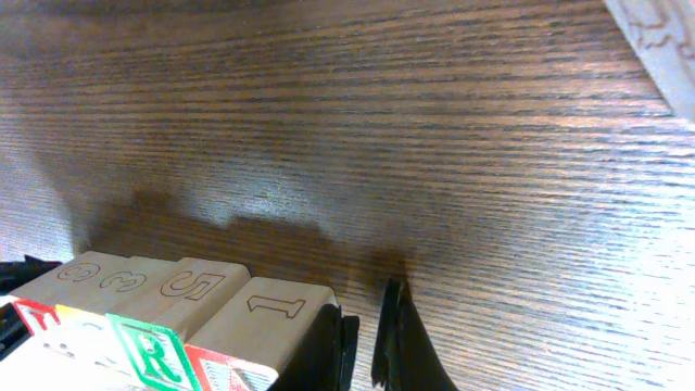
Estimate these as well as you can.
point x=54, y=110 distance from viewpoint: 4.8 in
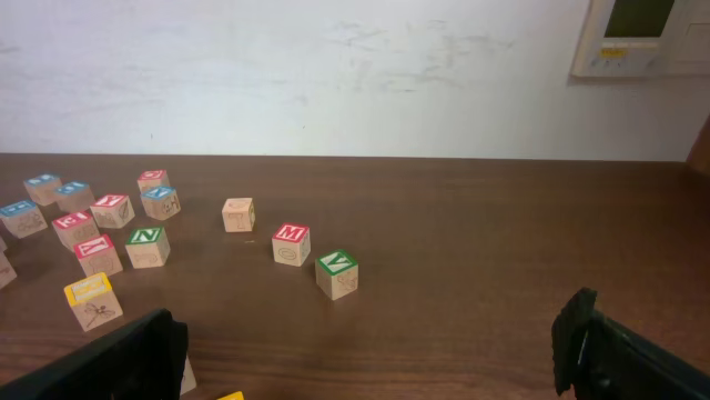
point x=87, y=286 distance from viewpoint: 11.9 in
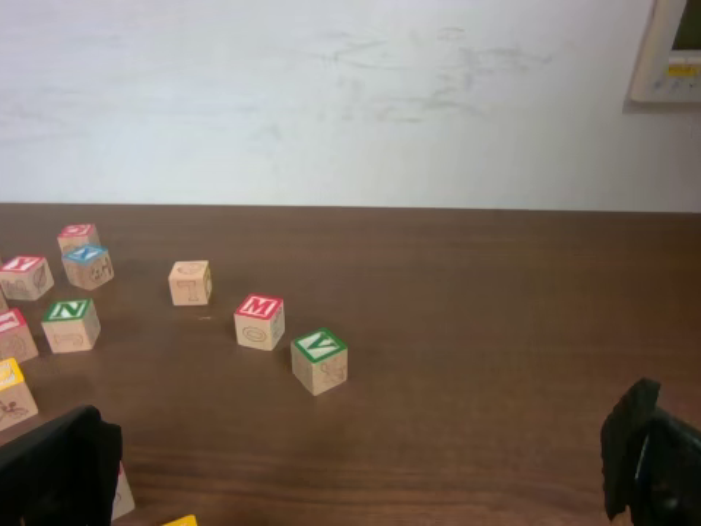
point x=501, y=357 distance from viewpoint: 14.7 in
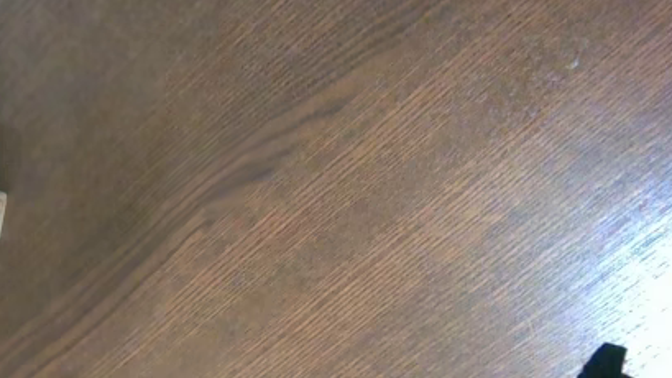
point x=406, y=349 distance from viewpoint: 11.2 in
